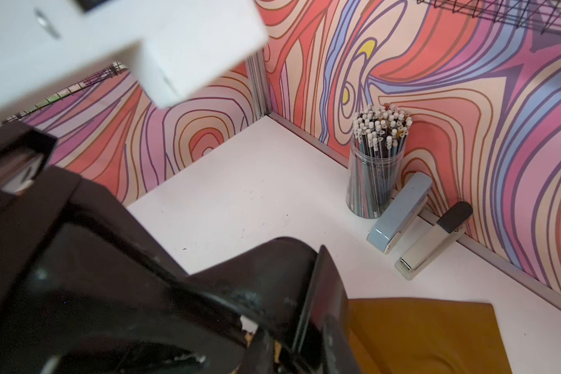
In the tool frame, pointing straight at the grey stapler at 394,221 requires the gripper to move down.
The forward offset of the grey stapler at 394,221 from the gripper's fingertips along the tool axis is 31.5 cm.
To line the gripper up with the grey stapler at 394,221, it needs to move 15.2 cm to the right.
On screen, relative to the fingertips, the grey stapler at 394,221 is higher.
